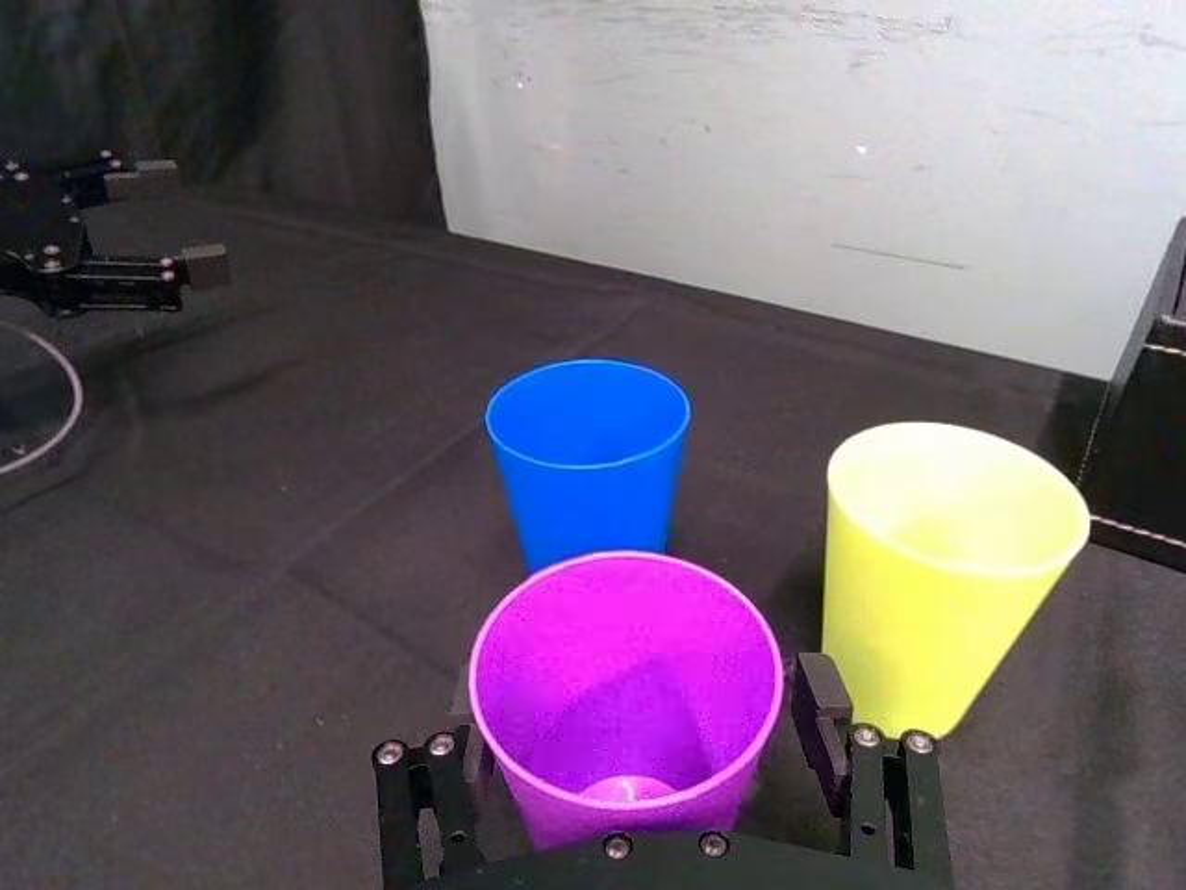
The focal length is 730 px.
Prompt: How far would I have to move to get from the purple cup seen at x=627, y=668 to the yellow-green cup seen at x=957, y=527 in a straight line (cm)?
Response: It comes to 11.3 centimeters.

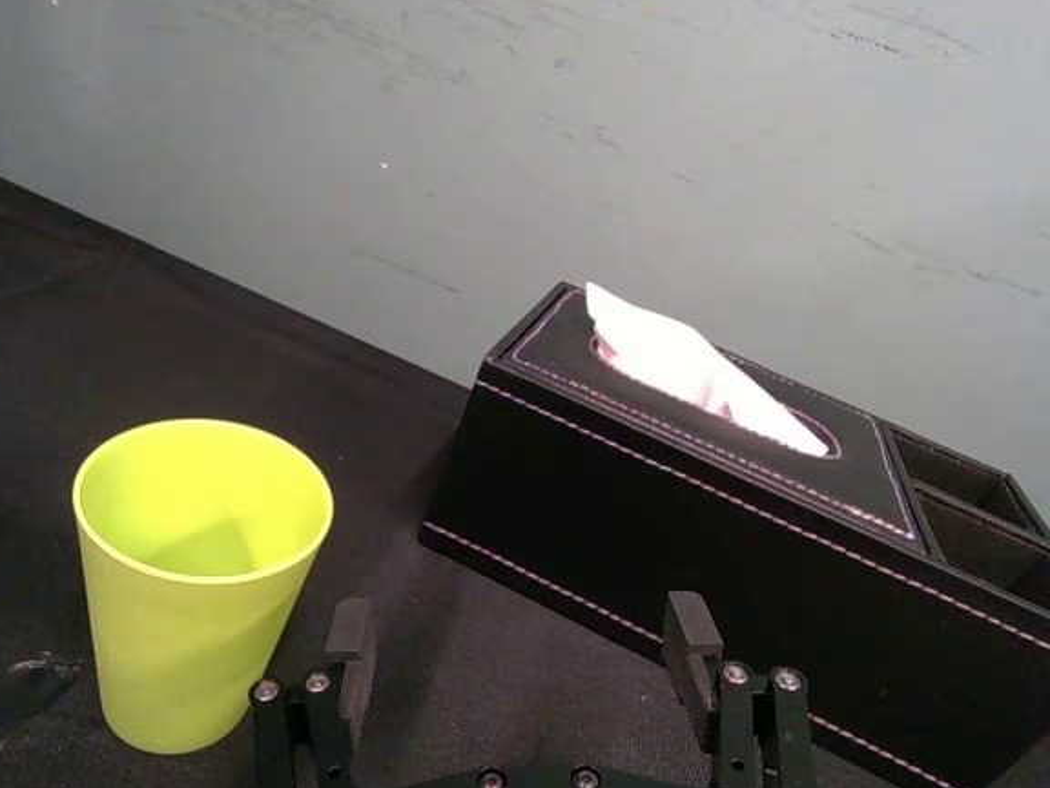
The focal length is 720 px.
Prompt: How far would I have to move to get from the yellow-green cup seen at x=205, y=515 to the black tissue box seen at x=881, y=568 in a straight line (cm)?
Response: It comes to 22.6 centimeters.

